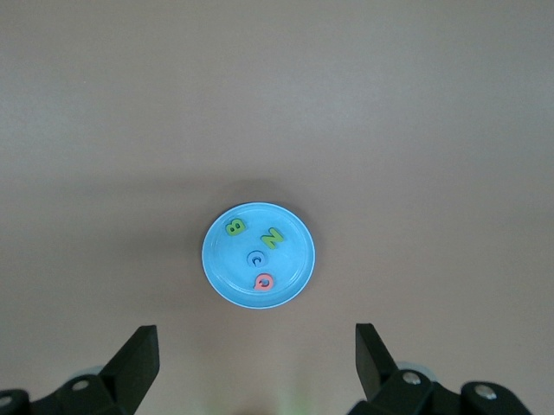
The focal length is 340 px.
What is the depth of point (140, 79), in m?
0.543
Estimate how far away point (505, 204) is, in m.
0.599
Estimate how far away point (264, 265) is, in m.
0.609
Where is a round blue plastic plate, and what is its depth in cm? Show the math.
Location: (258, 250)
Edges: (202, 255), (314, 255)
Apparent span = 314 − 202 = 112 px
Physical span ≈ 19.7 cm
Distance = focal length × physical span / apparent span = 340 × 19.7 / 112 = 59.8 cm
